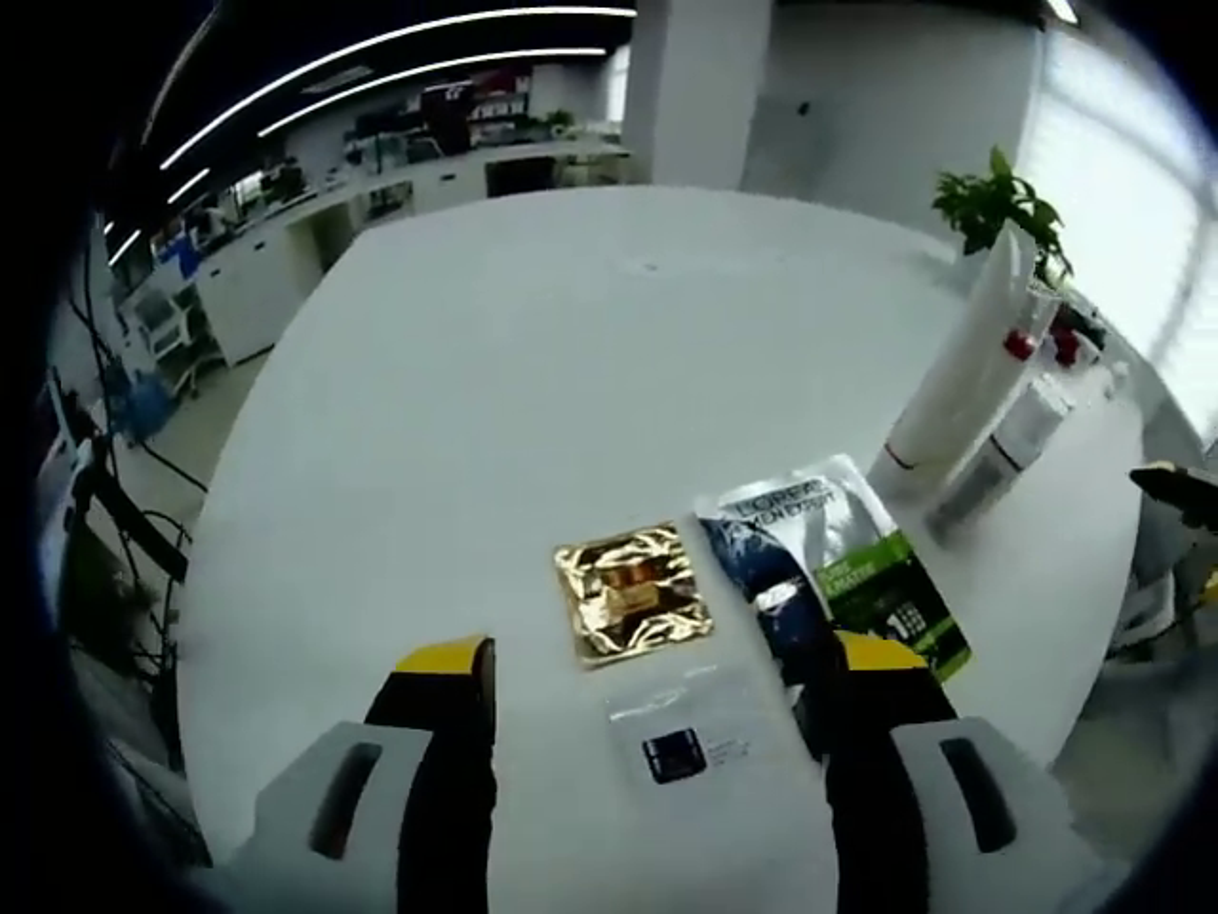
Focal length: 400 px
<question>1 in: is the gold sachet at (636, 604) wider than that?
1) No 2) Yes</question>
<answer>2)</answer>
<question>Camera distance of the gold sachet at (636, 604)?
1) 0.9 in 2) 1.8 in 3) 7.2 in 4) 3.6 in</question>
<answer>3)</answer>
